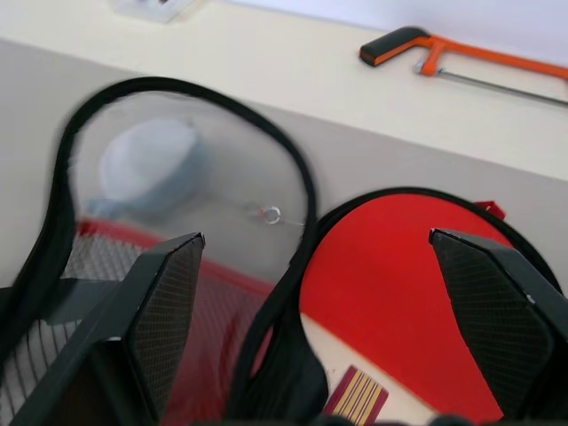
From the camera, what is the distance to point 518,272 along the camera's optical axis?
70 mm

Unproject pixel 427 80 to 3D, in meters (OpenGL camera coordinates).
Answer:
(0.179, 0.159, -0.418)

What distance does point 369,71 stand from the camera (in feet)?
1.407

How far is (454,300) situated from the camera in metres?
0.093

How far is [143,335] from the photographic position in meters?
0.064

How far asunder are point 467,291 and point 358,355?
0.441ft

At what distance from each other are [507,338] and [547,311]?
0.012 metres

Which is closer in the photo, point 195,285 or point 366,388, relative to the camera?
point 195,285

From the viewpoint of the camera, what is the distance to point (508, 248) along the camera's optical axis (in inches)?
3.11

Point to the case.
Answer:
[221, 293]

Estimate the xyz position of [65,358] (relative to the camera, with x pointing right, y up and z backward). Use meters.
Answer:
(-0.034, -0.023, -0.055)

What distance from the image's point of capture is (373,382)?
7.69 inches

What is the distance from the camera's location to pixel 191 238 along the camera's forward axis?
0.098m

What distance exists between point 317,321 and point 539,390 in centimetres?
15.6

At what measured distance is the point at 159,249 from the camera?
82 mm

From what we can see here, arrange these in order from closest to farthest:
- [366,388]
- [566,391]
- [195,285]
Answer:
[566,391]
[195,285]
[366,388]

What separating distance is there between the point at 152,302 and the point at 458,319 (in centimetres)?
7.7

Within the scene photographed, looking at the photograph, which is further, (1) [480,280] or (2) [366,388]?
(2) [366,388]
